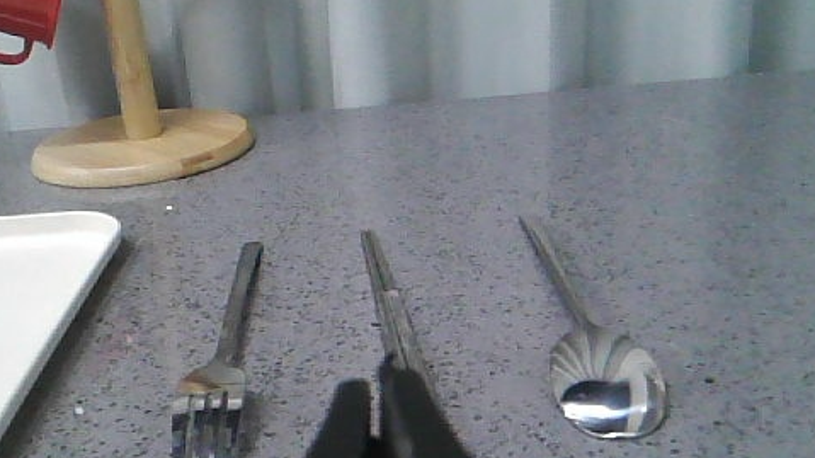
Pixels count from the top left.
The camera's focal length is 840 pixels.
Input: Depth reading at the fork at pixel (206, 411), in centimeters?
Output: About 28.4 centimeters.
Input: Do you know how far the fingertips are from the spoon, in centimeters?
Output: The fingertips are 19.7 centimeters from the spoon.
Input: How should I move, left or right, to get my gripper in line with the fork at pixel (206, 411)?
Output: Going by the photo, left.
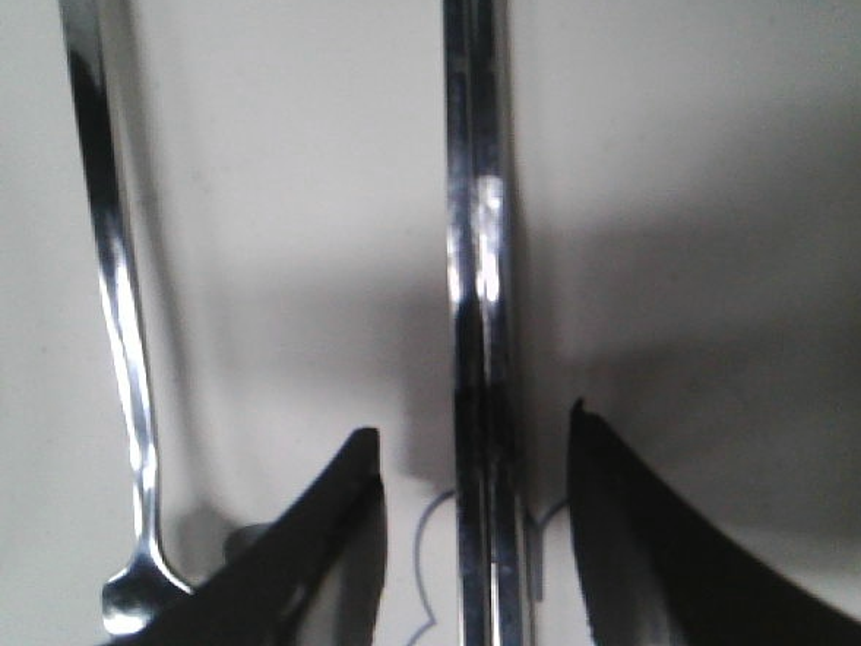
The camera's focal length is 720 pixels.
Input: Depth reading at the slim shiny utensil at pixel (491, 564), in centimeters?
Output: About 13.4 centimeters.
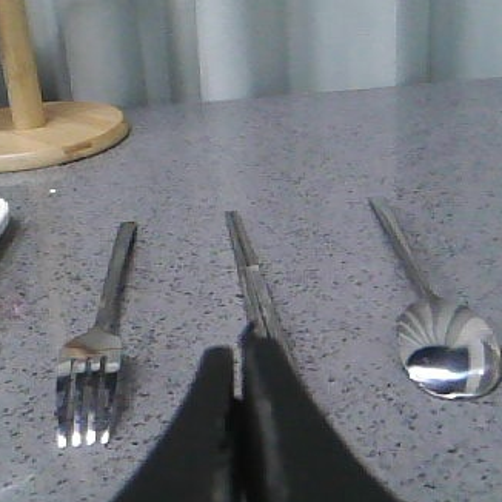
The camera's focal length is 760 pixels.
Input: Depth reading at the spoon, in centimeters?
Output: About 29.4 centimeters.
